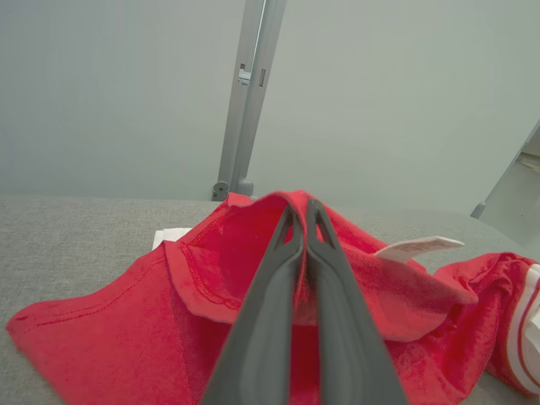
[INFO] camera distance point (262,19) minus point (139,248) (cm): 21.7
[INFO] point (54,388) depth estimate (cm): 14.8
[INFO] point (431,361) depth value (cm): 20.0
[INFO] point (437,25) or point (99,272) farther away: point (437,25)
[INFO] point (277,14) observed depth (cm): 46.6
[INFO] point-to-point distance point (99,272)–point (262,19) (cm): 45.5
